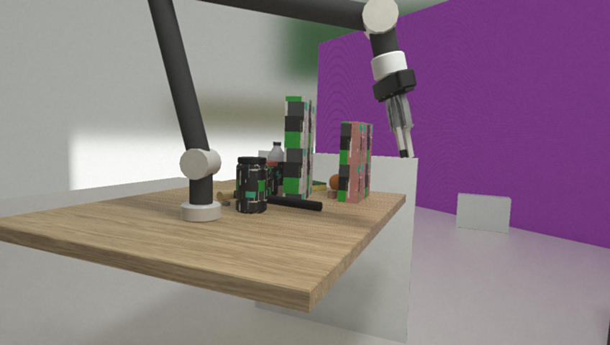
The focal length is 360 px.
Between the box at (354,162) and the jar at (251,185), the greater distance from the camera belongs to the box.
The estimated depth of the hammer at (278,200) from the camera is 96.7cm.
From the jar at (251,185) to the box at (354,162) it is 33.4cm.
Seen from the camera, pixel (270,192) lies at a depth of 111.6cm.
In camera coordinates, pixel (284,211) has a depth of 90.4cm.
